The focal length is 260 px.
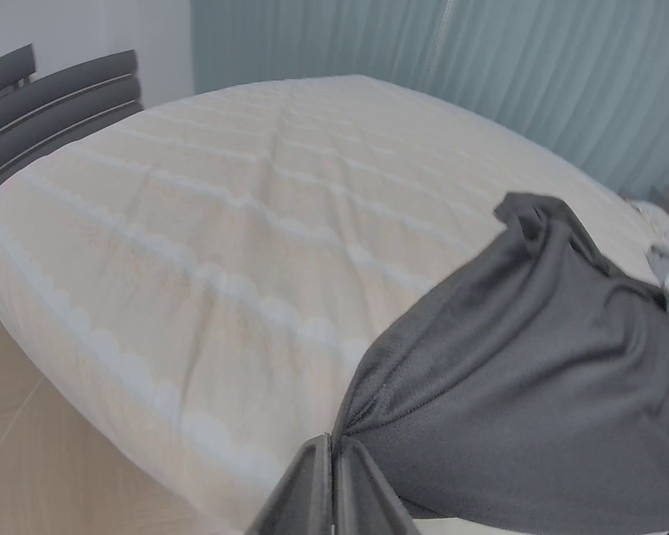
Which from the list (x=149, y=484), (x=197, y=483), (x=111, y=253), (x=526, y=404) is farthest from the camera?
(x=149, y=484)

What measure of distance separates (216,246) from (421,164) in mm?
294

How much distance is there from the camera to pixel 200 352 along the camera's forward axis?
0.402ft

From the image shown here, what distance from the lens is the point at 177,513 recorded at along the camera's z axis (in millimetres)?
301

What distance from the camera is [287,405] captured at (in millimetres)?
113

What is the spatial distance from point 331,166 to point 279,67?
1.70 metres

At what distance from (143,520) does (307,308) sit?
544 mm

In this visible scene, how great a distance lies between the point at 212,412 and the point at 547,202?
376 millimetres

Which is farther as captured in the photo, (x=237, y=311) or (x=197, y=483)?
(x=237, y=311)

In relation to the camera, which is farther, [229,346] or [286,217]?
[286,217]

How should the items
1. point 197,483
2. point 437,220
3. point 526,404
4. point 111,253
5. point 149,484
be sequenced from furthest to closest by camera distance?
point 149,484 → point 437,220 → point 111,253 → point 526,404 → point 197,483

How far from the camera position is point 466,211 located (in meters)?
0.28

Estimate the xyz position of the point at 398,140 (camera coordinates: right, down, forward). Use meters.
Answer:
(0.103, -0.208, 0.411)

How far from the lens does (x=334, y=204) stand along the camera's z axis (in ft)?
0.78

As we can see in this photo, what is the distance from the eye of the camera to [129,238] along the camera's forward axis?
169 mm

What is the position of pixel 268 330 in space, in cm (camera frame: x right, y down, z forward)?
(-3.6, 3.4, 13.9)

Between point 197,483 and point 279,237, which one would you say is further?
point 279,237

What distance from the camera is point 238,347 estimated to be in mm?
129

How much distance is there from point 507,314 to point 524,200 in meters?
0.19

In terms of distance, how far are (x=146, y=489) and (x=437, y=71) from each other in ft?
6.25

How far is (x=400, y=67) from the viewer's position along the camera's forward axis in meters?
1.24

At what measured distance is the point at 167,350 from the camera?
12.0 cm

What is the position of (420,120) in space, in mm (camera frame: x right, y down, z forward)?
(193, -339, 561)
